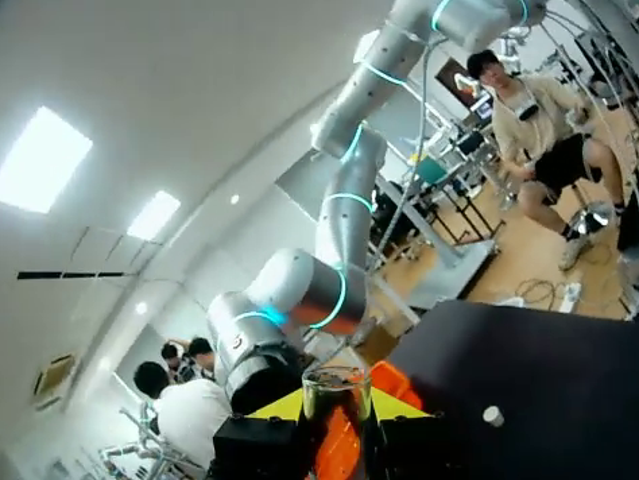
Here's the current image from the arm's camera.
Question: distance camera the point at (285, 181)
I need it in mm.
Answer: about 5582 millimetres

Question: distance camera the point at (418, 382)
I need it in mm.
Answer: about 481 millimetres

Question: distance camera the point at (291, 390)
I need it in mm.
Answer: about 242 millimetres

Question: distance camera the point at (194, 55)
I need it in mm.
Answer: about 1598 millimetres

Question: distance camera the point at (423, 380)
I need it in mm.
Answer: about 472 millimetres

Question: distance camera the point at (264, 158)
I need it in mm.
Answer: about 4156 millimetres

